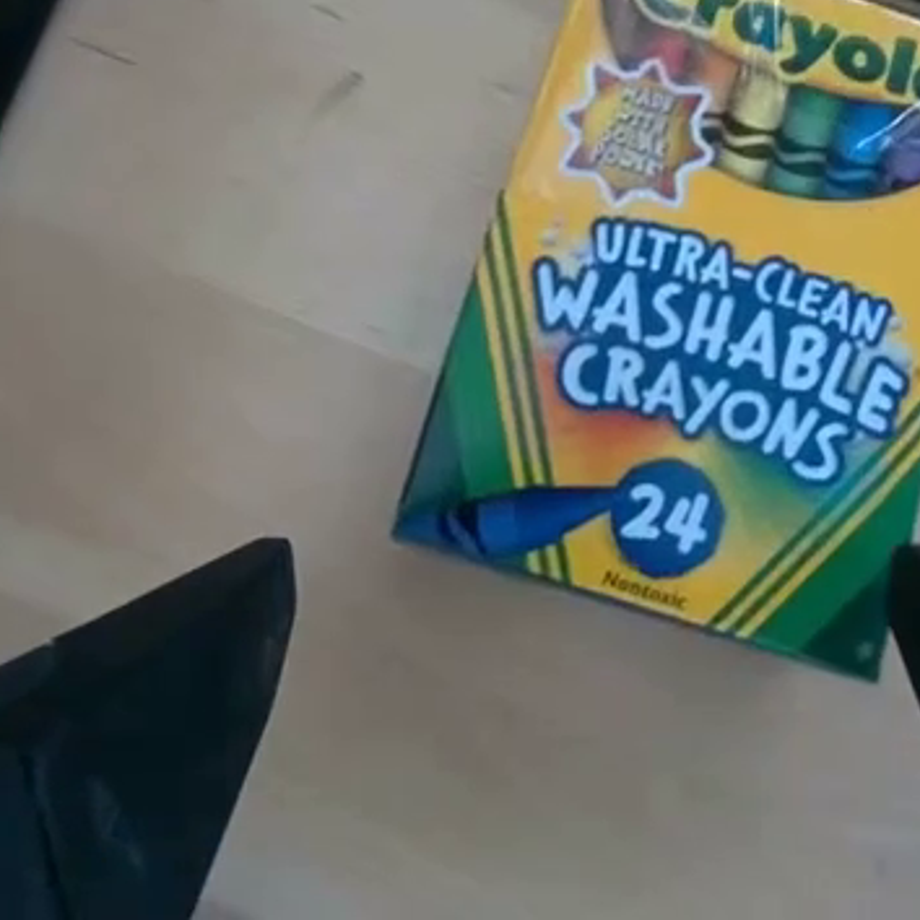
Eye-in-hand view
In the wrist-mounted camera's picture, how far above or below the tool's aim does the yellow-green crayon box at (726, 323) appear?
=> Move 31mm up.
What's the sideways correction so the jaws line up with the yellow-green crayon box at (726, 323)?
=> It comes to 20mm to the right.
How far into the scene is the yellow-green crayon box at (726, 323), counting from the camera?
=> 119mm, roughly.
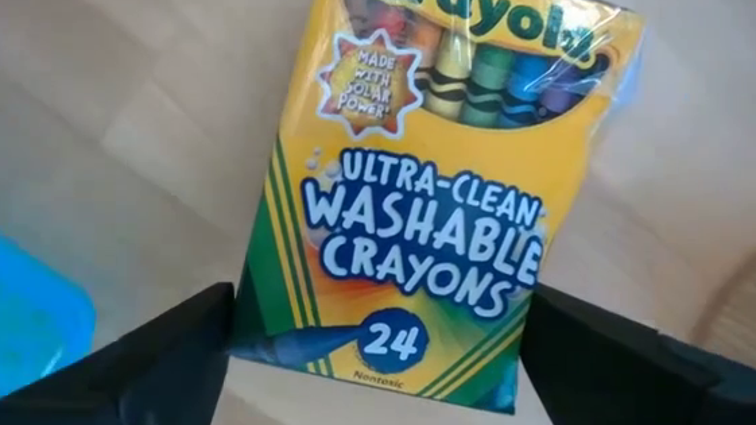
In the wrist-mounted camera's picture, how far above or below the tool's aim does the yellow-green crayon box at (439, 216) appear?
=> Move 26mm up.
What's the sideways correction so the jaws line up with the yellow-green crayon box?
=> It comes to 12mm to the right.
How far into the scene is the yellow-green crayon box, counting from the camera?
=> 89mm, roughly.
